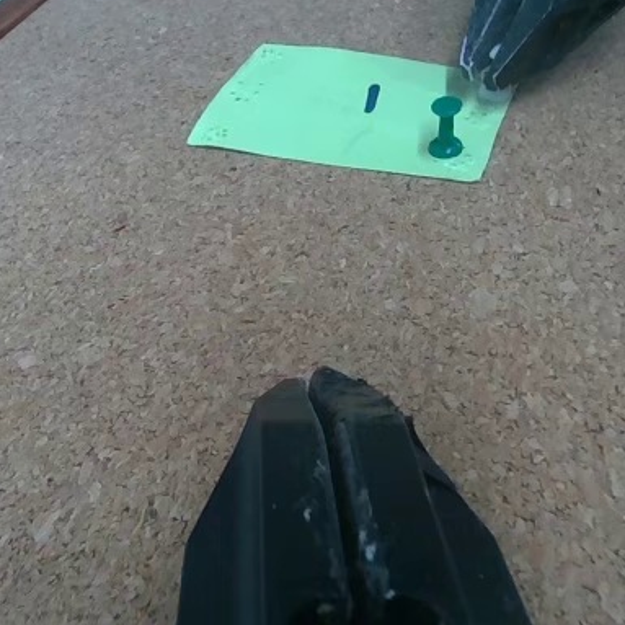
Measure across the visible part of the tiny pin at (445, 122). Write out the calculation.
Real size ~ 1.3 cm
Edge pixels: (445, 97), (445, 157)
Size in the image = 157 - 97 = 60 px
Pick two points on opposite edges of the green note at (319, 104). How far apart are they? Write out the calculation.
Real size ~ 7.6 cm
Edge pixels: (221, 91), (496, 130)
Size in the image = sqrt((496 - 221)**2 + (130 - 91)**2) = 278 px
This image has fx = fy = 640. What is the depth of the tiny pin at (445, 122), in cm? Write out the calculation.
Distance = focal length * real size / size in the image = 640 * 1.3 / 60 = 13.9 cm
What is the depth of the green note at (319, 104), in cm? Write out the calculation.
Distance = focal length * real size / size in the image = 640 * 7.6 / 278 = 17.5 cm
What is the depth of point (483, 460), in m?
0.10
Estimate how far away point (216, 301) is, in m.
0.13
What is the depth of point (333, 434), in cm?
7.9
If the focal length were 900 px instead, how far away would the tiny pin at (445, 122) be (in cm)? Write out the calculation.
Distance = focal length * real size / size in the image = 900 * 1.3 / 60 = 19.5 cm
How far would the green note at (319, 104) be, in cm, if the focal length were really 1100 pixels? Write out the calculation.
Distance = focal length * real size / size in the image = 1100 * 7.6 / 278 = 30.1 cm
